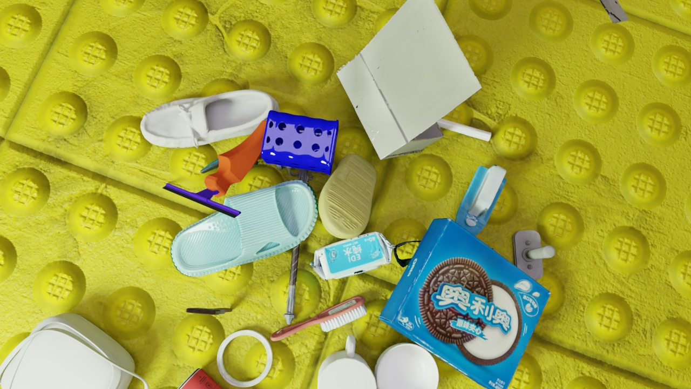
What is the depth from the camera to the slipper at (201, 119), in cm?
88.4
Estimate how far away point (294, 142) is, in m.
0.78
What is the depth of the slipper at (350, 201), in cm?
84.7
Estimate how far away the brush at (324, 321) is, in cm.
84.4
